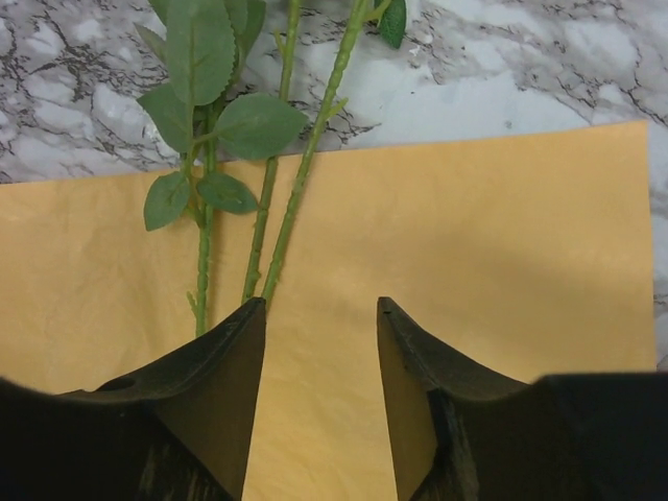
- the surface at (471, 119) depth estimate: 8.9 inches.
- depth to the surface at (579, 270): 9.2 inches.
- less depth (the surface at (239, 309) vs the surface at (569, 208)): The surface at (239, 309).
- depth to the surface at (30, 91): 8.8 inches.
- the surface at (30, 45) distance to camera: 8.7 inches.
